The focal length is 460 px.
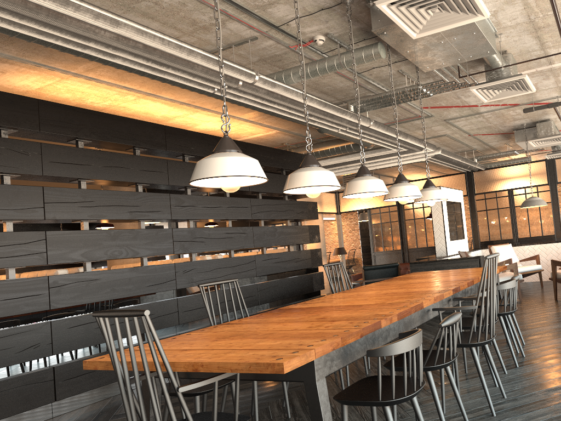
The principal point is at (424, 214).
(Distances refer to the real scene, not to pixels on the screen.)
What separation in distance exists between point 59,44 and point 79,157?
155 centimetres

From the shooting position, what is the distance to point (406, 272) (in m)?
10.7

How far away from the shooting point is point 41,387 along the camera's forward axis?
3.77 m

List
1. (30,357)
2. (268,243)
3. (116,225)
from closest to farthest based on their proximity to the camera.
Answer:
(30,357) → (268,243) → (116,225)

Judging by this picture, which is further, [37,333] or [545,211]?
[545,211]

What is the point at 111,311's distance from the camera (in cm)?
177

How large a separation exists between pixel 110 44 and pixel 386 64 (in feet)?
8.46

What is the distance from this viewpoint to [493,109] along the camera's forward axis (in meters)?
7.23

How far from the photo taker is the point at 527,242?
1181cm

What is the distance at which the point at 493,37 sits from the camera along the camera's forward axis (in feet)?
14.0

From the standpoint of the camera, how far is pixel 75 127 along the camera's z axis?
423 cm

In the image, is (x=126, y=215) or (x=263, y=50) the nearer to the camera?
(x=263, y=50)

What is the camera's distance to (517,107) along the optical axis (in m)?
7.22

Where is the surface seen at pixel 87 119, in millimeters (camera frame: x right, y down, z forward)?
(-3219, -912, 4340)

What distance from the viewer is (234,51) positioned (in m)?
4.26

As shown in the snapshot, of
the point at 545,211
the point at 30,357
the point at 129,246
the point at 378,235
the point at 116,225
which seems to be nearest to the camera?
the point at 30,357

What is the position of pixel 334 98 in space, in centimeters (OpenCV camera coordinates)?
(-117, -151, 588)

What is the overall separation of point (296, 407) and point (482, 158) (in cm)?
784

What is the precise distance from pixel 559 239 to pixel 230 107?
24.7ft

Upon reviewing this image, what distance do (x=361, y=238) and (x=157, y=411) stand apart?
1635 centimetres

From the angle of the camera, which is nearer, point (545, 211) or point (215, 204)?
point (215, 204)

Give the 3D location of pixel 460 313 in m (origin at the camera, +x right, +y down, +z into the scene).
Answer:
(0.22, 0.60, 2.79)

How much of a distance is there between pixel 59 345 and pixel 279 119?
12.4ft
